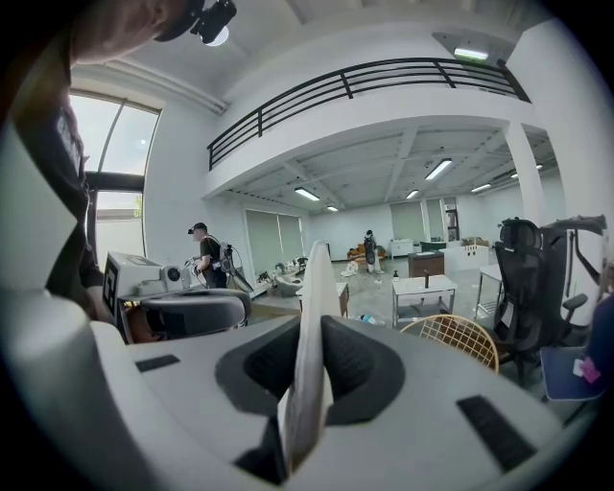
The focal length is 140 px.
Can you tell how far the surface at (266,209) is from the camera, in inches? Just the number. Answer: 186.0
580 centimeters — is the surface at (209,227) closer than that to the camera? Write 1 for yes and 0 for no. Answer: 1
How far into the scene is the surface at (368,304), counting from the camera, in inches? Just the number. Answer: 107.8
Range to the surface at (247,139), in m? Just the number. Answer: 2.211
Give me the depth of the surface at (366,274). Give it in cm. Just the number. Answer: 467.5
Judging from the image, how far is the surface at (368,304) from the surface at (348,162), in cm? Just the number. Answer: 296.6
